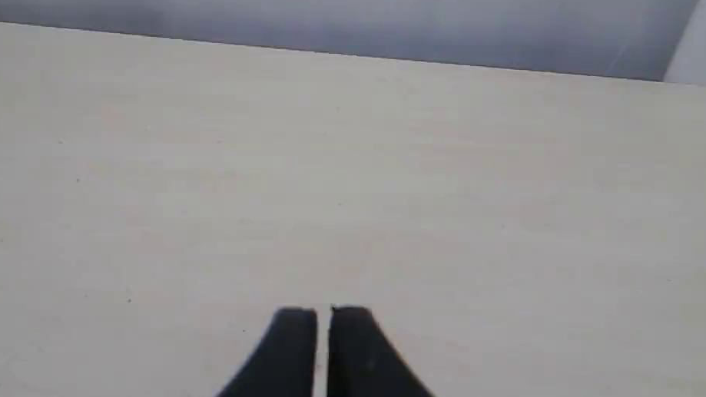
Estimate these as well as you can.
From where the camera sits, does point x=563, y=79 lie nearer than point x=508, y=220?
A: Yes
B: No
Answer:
B: No
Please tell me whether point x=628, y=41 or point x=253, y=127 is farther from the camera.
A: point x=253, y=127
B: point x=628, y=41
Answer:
B: point x=628, y=41
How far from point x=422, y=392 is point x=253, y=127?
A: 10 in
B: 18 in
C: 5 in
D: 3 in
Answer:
B: 18 in
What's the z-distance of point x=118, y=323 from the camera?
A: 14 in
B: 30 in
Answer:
A: 14 in
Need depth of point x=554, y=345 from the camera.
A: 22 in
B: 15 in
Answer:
B: 15 in
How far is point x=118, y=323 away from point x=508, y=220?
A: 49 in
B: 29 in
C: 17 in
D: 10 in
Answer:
D: 10 in
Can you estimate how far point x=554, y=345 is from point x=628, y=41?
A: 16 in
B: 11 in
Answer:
A: 16 in
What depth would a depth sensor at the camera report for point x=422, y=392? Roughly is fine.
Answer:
3 in
